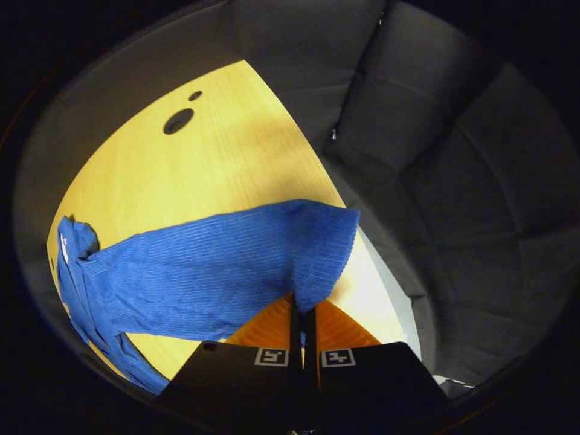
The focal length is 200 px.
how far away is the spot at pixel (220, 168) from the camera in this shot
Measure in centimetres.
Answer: 19.4 cm
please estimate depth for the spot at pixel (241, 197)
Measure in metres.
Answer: 0.185 m
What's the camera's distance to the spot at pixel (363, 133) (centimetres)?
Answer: 60.4 cm
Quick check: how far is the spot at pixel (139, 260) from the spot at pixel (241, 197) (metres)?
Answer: 0.176 m
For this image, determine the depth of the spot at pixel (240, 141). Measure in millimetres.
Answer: 195 mm
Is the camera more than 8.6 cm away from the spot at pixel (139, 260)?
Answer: yep
